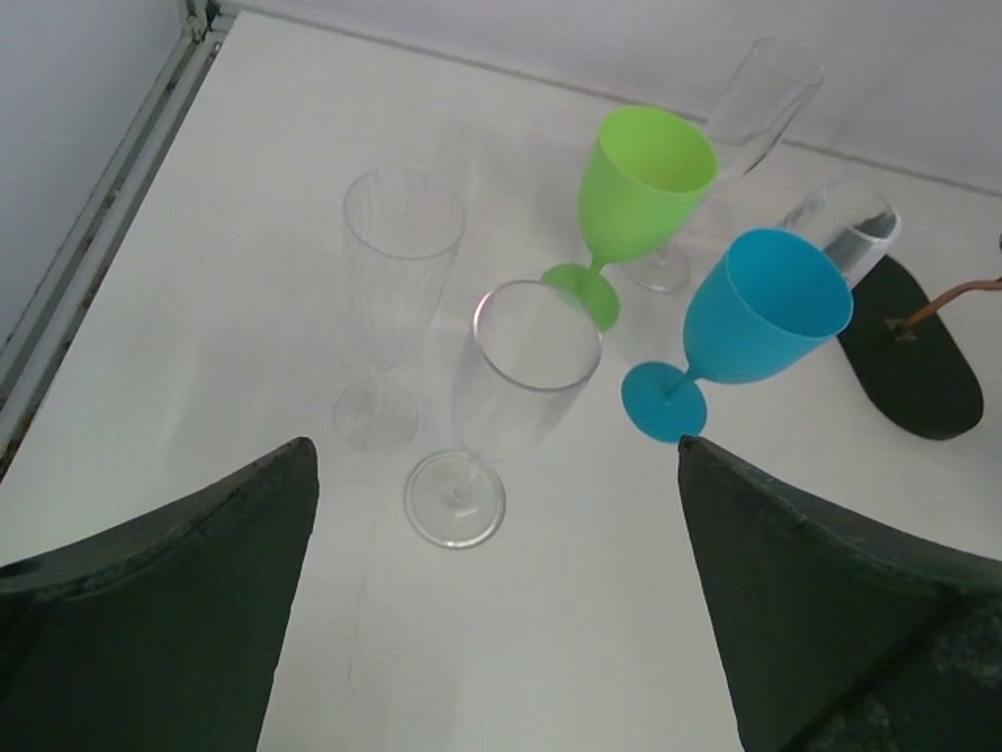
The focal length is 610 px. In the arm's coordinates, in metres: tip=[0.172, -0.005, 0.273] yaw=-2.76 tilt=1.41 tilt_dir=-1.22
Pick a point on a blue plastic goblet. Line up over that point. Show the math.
Blue plastic goblet: pixel (774, 298)
Where the gripper would land: (408, 622)
Error right in the image ~ 0.218 m
Error up in the image ~ 0.191 m
Image right, in the arm's axes = (cos(yaw), sin(yaw)) = (cos(-2.76), sin(-2.76)) = (-0.928, -0.372)
Image up, in the arm's axes = (-sin(yaw), cos(yaw)) = (0.372, -0.928)
Move = error right * image right + error up * image up = 0.218 * (-0.928, -0.372) + 0.191 * (0.372, -0.928) = (-0.131, -0.258) m
Target = tip + move = (0.172, -0.005) + (-0.131, -0.258) = (0.041, -0.263) m
Length of the move = sqrt((-0.131)**2 + (-0.258)**2) = 0.289 m
Already lined up (within 0.02 m)? 0.289 >= 0.02, so no
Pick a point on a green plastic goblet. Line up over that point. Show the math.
Green plastic goblet: pixel (652, 165)
Where the gripper would land: (408, 622)
Error right in the image ~ 0.140 m
Error up in the image ~ 0.291 m
Image right, in the arm's axes = (cos(yaw), sin(yaw)) = (cos(-2.76), sin(-2.76)) = (-0.928, -0.372)
Image up, in the arm's axes = (-sin(yaw), cos(yaw)) = (0.372, -0.928)
Move = error right * image right + error up * image up = 0.140 * (-0.928, -0.372) + 0.291 * (0.372, -0.928) = (-0.022, -0.322) m
Target = tip + move = (0.172, -0.005) + (-0.022, -0.322) = (0.150, -0.327) m
Length of the move = sqrt((-0.022)**2 + (-0.322)**2) = 0.323 m
Already lined up (within 0.02 m)? 0.323 >= 0.02, so no
